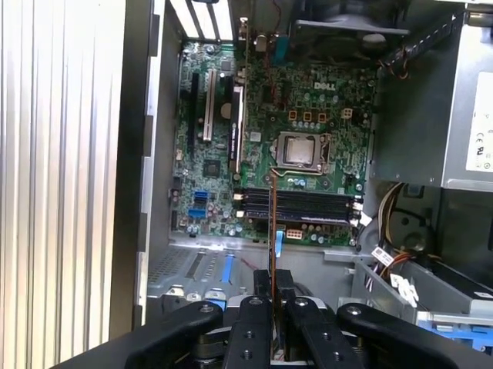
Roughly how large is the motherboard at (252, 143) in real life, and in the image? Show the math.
Actual size ~ 24.4 cm
Edge pixels: (175, 137), (366, 153)
Apparent size = sqrt((366 - 175)**2 + (153 - 137)**2) = 192 px
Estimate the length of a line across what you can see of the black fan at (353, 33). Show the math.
Actual size ~ 9.3 cm
Edge pixels: (290, 33), (408, 33)
Apparent size = 408 - 290 = 118 px
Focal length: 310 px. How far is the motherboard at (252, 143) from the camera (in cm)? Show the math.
Depth = focal length * actual size / apparent size = 310 * 24.4 / 192 = 39.4 cm
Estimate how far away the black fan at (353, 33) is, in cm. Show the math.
Depth = focal length * actual size / apparent size = 310 * 9.3 / 118 = 24.4 cm
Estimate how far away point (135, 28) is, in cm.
22.5
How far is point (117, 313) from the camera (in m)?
0.243
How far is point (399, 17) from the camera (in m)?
0.244
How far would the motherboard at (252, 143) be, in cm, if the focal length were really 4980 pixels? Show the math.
Depth = focal length * actual size / apparent size = 4980 * 24.4 / 192 = 632.9 cm
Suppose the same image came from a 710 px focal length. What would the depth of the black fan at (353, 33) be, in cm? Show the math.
Depth = focal length * actual size / apparent size = 710 * 9.3 / 118 = 56.0 cm
